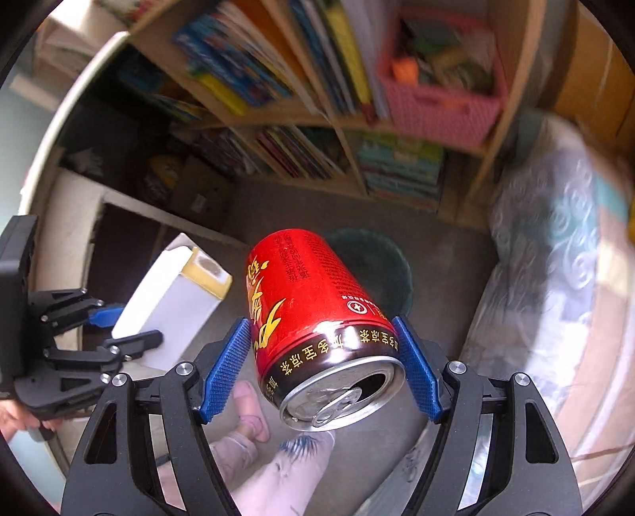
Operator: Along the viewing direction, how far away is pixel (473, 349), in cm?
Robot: 38.8 centimetres
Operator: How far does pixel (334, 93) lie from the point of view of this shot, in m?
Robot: 0.338 metres
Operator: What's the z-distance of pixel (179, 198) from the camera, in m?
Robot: 0.662 metres
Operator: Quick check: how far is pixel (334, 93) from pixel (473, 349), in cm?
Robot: 53.3 centimetres
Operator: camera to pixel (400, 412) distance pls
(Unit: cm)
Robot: 58.5 centimetres
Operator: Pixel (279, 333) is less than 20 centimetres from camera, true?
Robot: yes
